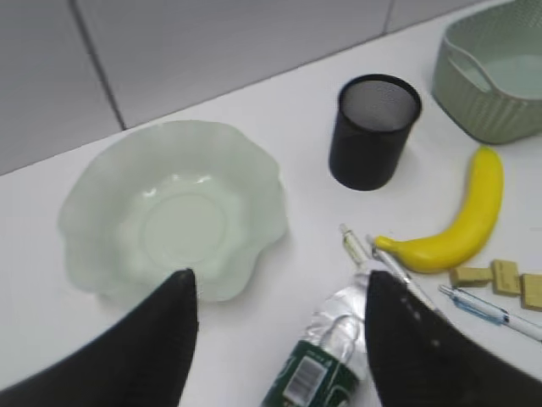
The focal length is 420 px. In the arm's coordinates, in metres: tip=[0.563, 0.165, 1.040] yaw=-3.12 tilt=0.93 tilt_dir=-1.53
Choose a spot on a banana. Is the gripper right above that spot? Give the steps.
Banana: pixel (432, 254)
Where the gripper would land: (281, 396)
Error right in the picture ≈ 0.142 m
Error up in the picture ≈ 0.123 m
Picture right, in the arm's axes = (cos(yaw), sin(yaw)) = (cos(-3.12), sin(-3.12)) = (-1.000, -0.022)
Picture up, in the arm's axes = (-sin(yaw), cos(yaw)) = (0.022, -1.000)
Move = error right × picture right + error up × picture up = 0.142 × (-1.000, -0.022) + 0.123 × (0.022, -1.000) = (-0.139, -0.126) m
New position = tip + move = (0.563, 0.165) + (-0.139, -0.126) = (0.424, 0.039) m
Distance to move = √((-0.139)² + (-0.126)²) = 0.188 m
Lined up (within 0.02 m)? 0.188 ≥ 0.02, so no
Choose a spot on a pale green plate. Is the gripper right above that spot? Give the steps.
Pale green plate: pixel (185, 194)
Where the gripper would land: (281, 396)
Error right in the picture ≈ -0.109 m
Error up in the picture ≈ 0.207 m
Picture right, in the arm's axes = (cos(yaw), sin(yaw)) = (cos(-3.12), sin(-3.12)) = (-1.000, -0.022)
Picture up, in the arm's axes = (-sin(yaw), cos(yaw)) = (0.022, -1.000)
Move = error right × picture right + error up × picture up = -0.109 × (-1.000, -0.022) + 0.207 × (0.022, -1.000) = (0.114, -0.205) m
New position = tip + move = (0.563, 0.165) + (0.114, -0.205) = (0.677, -0.040) m
Distance to move = √(0.114² + (-0.205)²) = 0.235 m
Lined up (within 0.02 m)? 0.235 ≥ 0.02, so no
